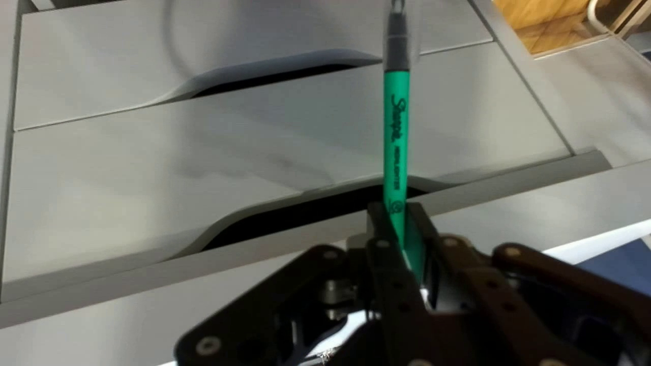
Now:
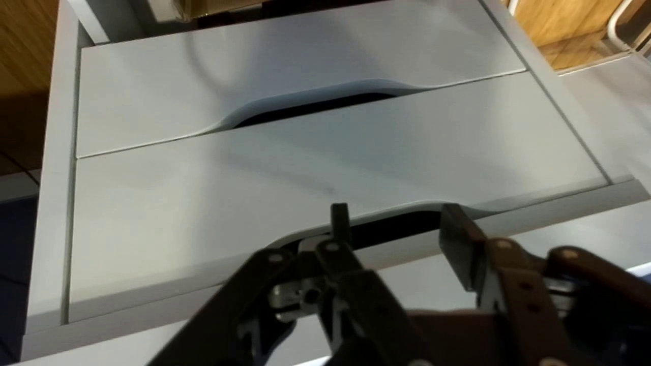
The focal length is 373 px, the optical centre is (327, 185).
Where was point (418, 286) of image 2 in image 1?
hidden
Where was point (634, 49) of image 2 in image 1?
[613, 31]
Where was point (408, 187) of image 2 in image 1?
[369, 160]
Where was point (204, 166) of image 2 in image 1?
[154, 139]
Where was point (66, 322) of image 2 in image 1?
[0, 302]
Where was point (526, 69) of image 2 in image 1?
[493, 39]
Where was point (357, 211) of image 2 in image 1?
[315, 184]
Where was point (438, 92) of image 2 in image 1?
hidden
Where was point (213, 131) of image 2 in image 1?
[165, 102]
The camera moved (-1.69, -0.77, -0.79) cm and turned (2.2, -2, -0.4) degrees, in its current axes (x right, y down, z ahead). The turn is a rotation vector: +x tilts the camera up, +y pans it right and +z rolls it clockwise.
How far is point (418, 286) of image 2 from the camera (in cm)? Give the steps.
Match in image 1: hidden, so can't triangulate
Depth ≈ 18.6 cm
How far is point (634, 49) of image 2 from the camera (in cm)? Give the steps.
Match in image 1: (613, 31)
Lens distortion: small
Without the rotation = (613, 31) rotated by (-2.2, 2, 0.4) degrees = (631, 46)
Disparity in x = 631 - 634 = -3 px, too small to triangulate
Depth ≈ 111.5 cm
